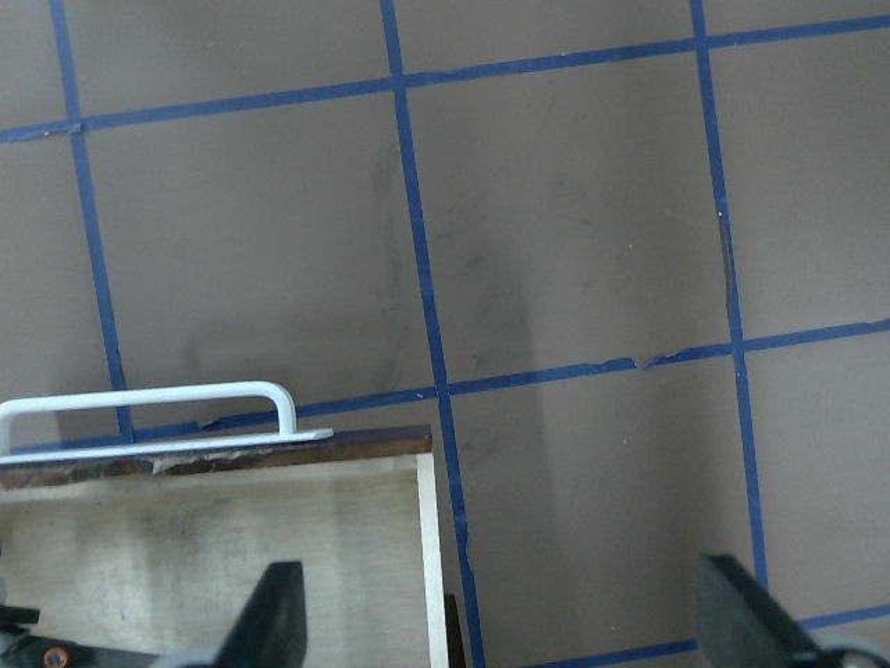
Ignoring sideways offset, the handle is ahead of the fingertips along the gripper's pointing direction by 19.5 centimetres.
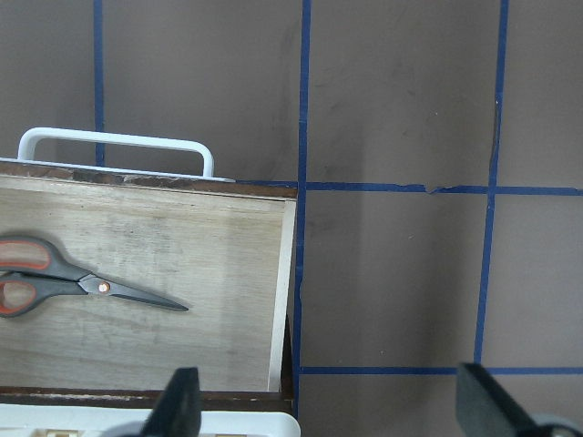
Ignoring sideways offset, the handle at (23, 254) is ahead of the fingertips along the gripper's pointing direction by 23.0 centimetres.
